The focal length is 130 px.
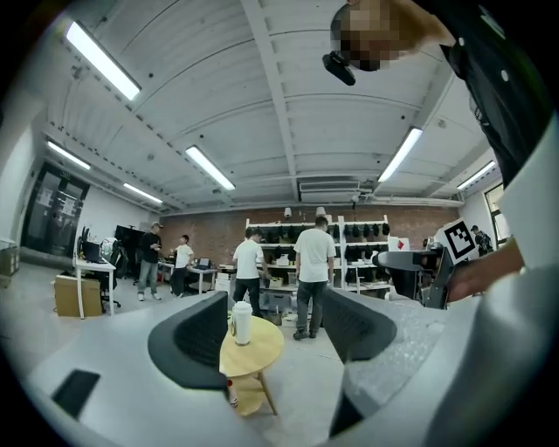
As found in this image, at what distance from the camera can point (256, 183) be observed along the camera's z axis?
3.19m

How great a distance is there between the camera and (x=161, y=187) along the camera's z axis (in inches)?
121.93

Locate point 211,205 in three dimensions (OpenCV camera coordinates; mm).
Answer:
(-2246, -662, 4140)

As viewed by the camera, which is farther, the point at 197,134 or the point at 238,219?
the point at 238,219

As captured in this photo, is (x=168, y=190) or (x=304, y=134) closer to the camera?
(x=304, y=134)

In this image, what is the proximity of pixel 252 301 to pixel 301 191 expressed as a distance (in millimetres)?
2400

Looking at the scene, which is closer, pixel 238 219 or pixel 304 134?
pixel 304 134

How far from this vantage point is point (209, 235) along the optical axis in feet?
12.65

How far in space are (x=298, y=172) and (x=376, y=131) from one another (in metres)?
1.64

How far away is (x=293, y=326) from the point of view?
193.7cm

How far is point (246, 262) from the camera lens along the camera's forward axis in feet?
7.02

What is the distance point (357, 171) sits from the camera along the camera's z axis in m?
2.42

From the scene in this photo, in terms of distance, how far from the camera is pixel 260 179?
107.35 inches

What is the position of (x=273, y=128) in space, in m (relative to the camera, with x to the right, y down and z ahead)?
(-0.075, -1.425, 1.699)

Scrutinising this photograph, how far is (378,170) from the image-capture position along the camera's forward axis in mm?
2335

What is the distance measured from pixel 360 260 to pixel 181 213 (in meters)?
5.69

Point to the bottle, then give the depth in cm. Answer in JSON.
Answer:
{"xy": [241, 321], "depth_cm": 51.1}

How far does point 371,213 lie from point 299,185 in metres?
2.04
